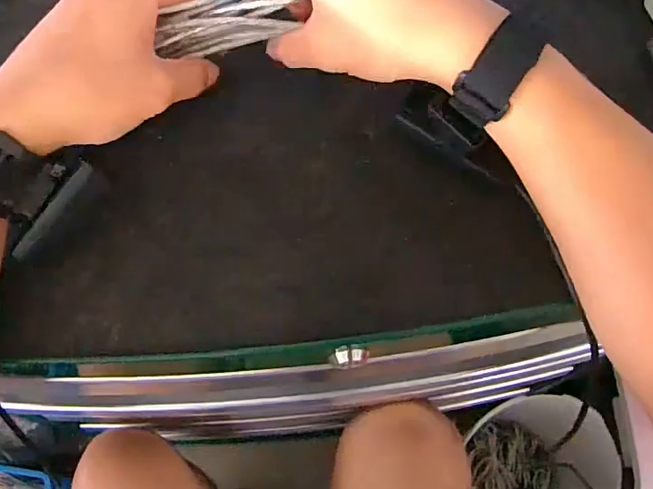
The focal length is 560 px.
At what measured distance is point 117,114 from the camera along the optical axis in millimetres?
251

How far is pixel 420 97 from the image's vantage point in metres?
0.29

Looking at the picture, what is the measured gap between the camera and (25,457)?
0.86 metres

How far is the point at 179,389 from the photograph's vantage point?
452 mm

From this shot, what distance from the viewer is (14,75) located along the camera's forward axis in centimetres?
22.1

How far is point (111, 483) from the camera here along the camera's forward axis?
18.29 inches
